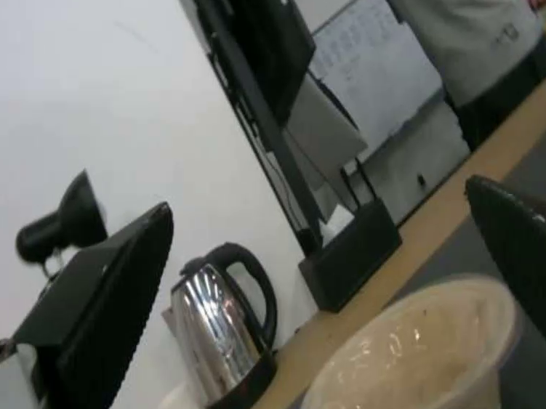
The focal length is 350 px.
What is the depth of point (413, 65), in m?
2.91
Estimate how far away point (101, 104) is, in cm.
81.9
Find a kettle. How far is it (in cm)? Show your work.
Pixel: (211, 320)
Opposite edges: (182, 353), (276, 312)
Span in pixels = sqrt((276 - 182)**2 + (353 - 312)**2) = 103 px
Actual span ~ 20.0 cm
Distance from the camera = focal length * actual span / span in pixels = 350 * 20.0 / 103 = 68.0 cm
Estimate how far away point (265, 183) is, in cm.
85.6
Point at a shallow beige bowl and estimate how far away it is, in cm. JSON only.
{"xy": [427, 358], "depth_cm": 32.9}
